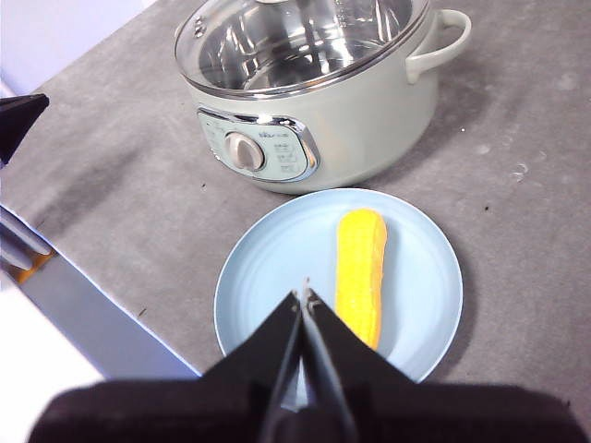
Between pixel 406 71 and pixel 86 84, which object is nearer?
pixel 406 71

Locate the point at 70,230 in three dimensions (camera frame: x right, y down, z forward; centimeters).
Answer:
(-26.9, 1.2, 48.5)

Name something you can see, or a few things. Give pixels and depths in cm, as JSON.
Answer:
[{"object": "steamer", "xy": [370, 129], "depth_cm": 35.1}, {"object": "lid", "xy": [295, 42], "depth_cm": 47.6}, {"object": "plate", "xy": [268, 278], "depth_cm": 37.4}]

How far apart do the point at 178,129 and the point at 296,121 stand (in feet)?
0.912

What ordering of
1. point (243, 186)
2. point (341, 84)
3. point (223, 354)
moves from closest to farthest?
point (341, 84)
point (223, 354)
point (243, 186)

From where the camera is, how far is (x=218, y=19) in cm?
43.1

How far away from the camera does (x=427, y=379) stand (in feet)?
0.970

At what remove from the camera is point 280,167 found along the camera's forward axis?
0.364 metres

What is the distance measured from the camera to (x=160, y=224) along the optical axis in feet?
1.494

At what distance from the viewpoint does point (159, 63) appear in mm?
680

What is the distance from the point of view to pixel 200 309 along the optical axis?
37.7cm

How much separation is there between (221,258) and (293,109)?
0.165 metres

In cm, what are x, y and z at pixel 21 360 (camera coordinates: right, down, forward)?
(-27.0, 13.5, 40.1)

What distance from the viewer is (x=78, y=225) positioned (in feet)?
1.595

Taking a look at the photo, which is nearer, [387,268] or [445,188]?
[387,268]

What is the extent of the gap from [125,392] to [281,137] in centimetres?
29.9

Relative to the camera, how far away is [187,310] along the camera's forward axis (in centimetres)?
38.1

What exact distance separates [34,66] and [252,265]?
4.209 feet
